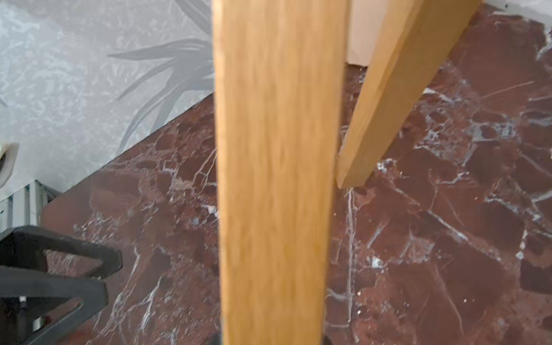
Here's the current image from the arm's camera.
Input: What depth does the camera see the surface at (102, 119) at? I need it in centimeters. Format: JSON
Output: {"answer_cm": 61.4}
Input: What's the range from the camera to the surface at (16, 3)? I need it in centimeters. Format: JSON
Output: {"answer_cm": 46.9}
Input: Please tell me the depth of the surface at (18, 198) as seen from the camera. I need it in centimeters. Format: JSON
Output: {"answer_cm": 60.9}
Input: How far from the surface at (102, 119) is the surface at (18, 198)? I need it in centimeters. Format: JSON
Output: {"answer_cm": 18.1}
